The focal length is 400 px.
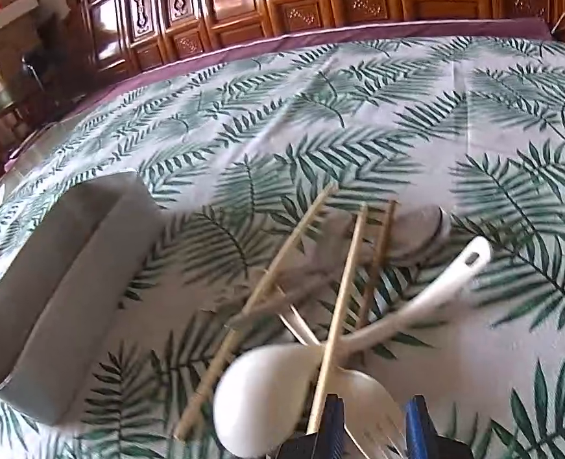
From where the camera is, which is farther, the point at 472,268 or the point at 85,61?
the point at 85,61

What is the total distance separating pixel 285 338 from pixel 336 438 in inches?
4.91

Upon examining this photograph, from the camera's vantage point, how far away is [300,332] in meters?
0.21

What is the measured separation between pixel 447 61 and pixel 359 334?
41.2 centimetres

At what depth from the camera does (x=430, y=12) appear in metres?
1.03

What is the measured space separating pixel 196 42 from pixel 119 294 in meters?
1.40

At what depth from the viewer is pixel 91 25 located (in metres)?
1.60

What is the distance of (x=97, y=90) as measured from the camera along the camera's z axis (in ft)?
5.66

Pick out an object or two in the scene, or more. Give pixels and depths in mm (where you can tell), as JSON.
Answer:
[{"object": "tray", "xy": [53, 288]}, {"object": "ceramic spoon", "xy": [261, 392], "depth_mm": 170}]

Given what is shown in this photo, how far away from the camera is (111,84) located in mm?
1680

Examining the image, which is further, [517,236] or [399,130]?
[399,130]

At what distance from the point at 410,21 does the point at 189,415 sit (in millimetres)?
1231

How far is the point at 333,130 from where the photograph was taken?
1.242 ft

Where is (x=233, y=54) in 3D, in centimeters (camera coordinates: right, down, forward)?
(-18.5, -57.8, 122.5)

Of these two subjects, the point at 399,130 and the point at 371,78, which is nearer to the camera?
the point at 399,130

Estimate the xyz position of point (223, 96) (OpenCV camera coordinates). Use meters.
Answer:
(-0.092, -0.195, 0.560)

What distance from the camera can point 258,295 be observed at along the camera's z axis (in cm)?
23.9

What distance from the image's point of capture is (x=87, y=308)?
0.865ft
